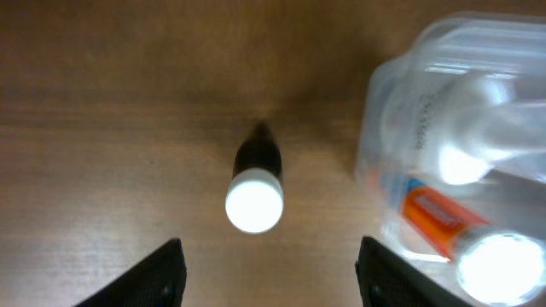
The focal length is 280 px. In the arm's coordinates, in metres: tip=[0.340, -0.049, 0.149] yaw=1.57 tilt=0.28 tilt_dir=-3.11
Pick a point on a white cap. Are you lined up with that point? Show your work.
White cap: at (254, 205)
Going straight down, the gripper lands at: (273, 204)
Error right in the picture ≈ -0.009 m
Error up in the picture ≈ 0.000 m
Picture right, in the arm's axes = (cos(yaw), sin(yaw)) = (cos(1.57), sin(1.57)) = (0.001, 1.000)
Picture up, in the arm's axes = (-sin(yaw), cos(yaw)) = (-1.000, 0.001)
Move = error right × picture right + error up × picture up = -0.009 × (0.001, 1.000) + 0.000 × (-1.000, 0.001) = (0.000, -0.009) m
Target = tip + move = (0.340, -0.049) + (0.000, -0.009) = (0.340, -0.058) m
Distance to move = √(0.000² + (-0.009)²) = 0.009 m
Lined up (within 0.02 m)? 0.009 < 0.02, so yes
